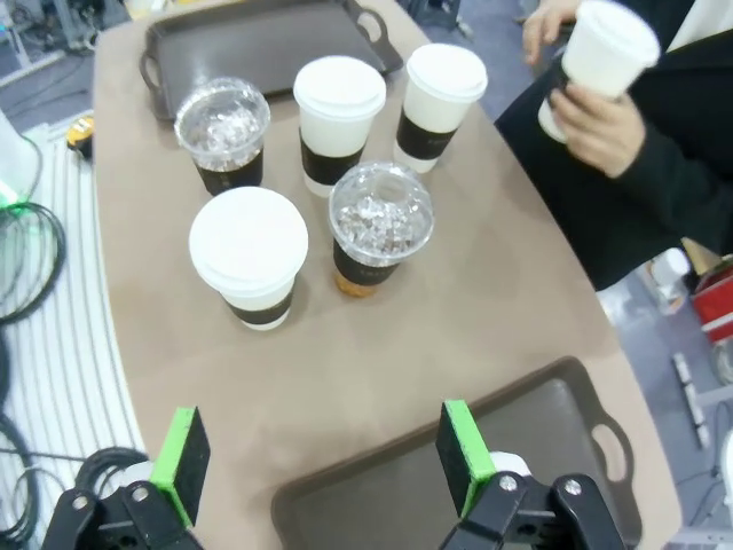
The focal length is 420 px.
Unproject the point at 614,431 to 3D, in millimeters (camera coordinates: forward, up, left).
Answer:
(382, -158, -282)

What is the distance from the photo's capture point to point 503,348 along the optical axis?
0.435m

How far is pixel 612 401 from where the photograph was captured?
39.4 cm

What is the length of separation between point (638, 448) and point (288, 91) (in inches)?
25.36

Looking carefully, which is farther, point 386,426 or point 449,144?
point 449,144

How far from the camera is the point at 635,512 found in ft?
1.131

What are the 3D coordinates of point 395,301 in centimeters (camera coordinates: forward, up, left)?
(46.9, -1.6, -4.2)

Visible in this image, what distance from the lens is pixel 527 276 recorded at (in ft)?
1.514

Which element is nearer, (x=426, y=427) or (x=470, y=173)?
(x=426, y=427)

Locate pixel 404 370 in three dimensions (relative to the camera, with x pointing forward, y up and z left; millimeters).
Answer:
(438, -88, -50)

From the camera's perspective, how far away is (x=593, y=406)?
39.6cm

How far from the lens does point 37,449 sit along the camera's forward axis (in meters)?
0.458

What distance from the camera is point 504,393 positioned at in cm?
41.1

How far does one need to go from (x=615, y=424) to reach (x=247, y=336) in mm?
418

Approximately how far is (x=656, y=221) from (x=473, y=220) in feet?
0.814

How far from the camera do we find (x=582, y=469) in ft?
1.219

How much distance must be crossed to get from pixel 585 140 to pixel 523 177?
6.82 inches

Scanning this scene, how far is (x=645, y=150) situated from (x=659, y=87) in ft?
0.388

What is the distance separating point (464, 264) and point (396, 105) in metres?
0.258

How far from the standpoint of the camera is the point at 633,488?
0.353 meters
